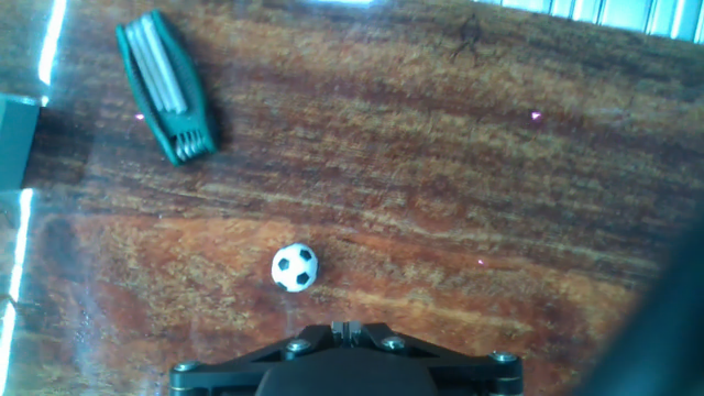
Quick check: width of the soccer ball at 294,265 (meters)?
Around 0.033 meters, I'd say.
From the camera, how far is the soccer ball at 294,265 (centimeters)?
About 36.2 centimeters from the camera.
